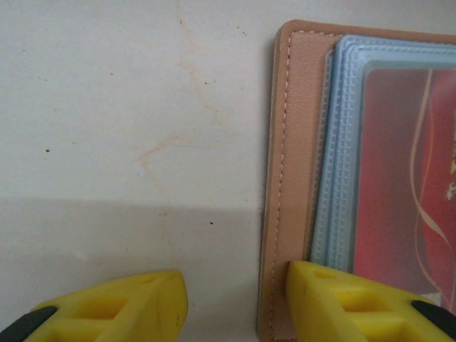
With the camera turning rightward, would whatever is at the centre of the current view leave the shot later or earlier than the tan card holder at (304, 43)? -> earlier
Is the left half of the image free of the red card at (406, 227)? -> yes
